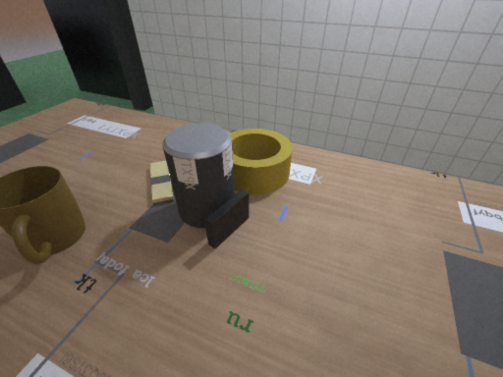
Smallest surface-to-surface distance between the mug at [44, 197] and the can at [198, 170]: 11.0 cm
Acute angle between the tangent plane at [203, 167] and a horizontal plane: 90 degrees
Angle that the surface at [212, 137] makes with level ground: 0 degrees
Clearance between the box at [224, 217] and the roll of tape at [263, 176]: 4.2 cm
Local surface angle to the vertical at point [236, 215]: 0 degrees
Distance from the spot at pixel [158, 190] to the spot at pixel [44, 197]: 13.0 cm
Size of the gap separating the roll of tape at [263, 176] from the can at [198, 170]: 1.6 cm
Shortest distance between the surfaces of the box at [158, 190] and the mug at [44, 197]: 8.1 cm
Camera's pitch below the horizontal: 40 degrees
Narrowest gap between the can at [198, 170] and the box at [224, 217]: 0.5 cm
